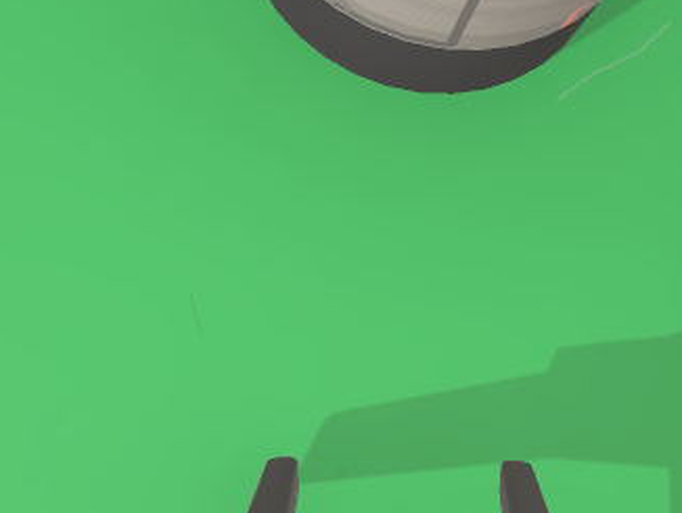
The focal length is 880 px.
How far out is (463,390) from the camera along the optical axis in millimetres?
116

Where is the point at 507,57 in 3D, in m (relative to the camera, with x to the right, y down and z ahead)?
(0.022, -0.026, 0.114)

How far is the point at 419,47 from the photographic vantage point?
0.361ft

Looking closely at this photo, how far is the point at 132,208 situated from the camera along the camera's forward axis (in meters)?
0.12

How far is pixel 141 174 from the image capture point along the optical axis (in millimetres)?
118

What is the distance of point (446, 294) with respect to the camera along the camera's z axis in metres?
0.12

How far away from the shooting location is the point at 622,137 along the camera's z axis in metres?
0.13

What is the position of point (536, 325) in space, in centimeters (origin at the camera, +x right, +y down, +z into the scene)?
(2.7, 0.9, 11.9)

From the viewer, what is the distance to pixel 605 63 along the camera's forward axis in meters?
0.13

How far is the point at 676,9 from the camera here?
13.1 cm

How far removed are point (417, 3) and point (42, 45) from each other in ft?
0.17

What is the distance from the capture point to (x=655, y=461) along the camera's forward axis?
0.12 meters

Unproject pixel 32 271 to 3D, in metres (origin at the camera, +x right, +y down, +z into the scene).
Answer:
(-0.039, 0.002, 0.114)
